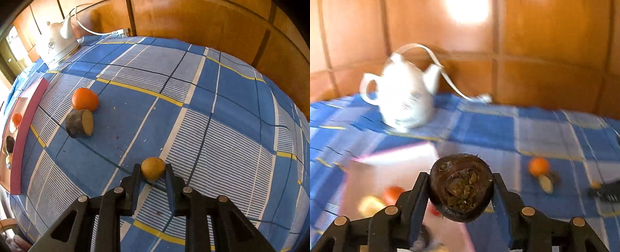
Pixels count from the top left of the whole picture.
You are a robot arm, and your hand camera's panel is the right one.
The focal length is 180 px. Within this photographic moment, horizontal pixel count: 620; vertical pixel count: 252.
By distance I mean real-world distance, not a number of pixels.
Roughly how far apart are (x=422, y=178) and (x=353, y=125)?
18.58 inches

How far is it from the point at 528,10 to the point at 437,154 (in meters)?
0.468

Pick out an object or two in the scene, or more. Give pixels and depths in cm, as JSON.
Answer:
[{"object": "dark brown hairy round root", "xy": [461, 187], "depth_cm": 10.2}]

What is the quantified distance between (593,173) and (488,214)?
262mm

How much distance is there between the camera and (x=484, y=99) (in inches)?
21.89

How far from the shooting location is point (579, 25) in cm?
37.9

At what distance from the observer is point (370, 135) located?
43.3cm

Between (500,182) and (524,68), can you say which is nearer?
(500,182)

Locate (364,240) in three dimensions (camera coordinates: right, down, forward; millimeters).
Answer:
(-47, 53, 59)

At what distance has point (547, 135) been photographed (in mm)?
425

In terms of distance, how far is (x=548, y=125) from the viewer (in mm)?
461

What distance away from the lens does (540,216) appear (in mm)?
69

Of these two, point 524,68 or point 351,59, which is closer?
point 524,68

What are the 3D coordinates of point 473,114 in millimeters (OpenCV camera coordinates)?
(25, -35, 511)

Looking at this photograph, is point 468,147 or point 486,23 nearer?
point 468,147

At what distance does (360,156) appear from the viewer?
1.192 ft

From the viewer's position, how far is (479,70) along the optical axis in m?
0.538

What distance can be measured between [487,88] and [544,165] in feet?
1.121
